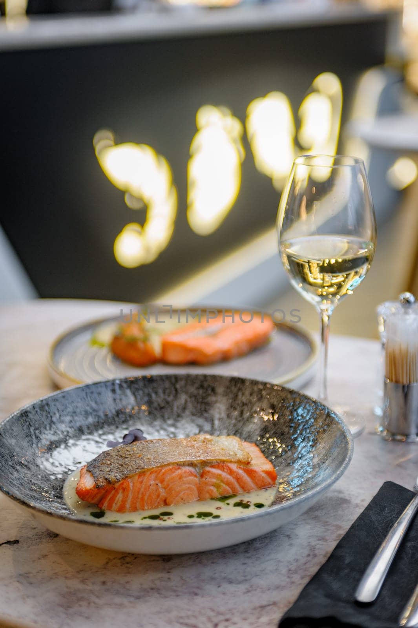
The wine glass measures 7.8 cm across.
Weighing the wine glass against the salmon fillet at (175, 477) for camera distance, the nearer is the salmon fillet.
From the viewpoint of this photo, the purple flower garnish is 75.8 cm away.
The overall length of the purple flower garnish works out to 2.9 cm.
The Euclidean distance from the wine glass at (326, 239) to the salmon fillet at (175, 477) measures 24.9 cm.
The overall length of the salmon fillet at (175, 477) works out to 13.5 cm.
